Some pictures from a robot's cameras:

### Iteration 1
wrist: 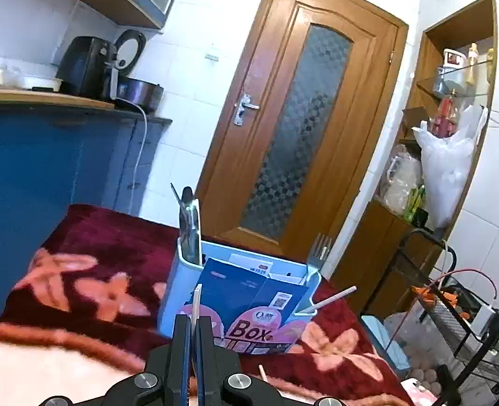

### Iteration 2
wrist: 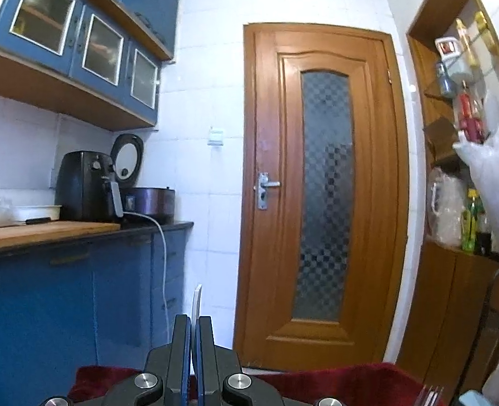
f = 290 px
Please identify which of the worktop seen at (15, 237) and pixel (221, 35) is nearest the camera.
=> the worktop seen at (15, 237)
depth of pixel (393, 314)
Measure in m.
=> approx. 1.33 m
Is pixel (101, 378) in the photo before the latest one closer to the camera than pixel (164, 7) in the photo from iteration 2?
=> yes
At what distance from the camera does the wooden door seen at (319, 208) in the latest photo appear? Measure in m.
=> approx. 1.41 m
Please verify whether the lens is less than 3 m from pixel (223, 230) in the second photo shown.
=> yes
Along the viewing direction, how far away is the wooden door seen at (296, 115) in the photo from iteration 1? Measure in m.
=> approx. 1.54 m
